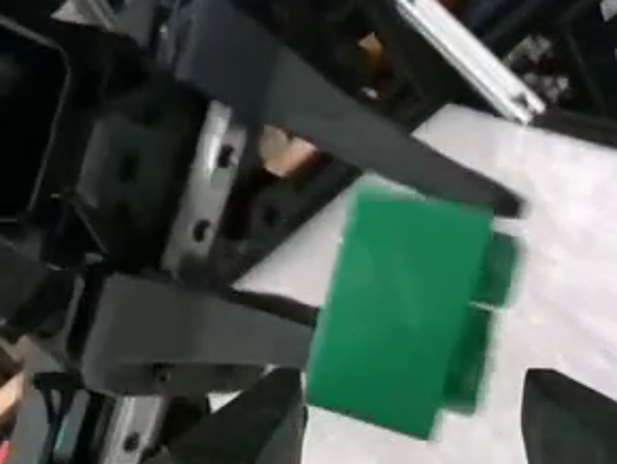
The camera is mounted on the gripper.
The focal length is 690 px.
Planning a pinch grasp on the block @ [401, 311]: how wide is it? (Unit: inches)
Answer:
0.9 in.
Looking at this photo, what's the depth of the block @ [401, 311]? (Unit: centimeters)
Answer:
9.9 cm.
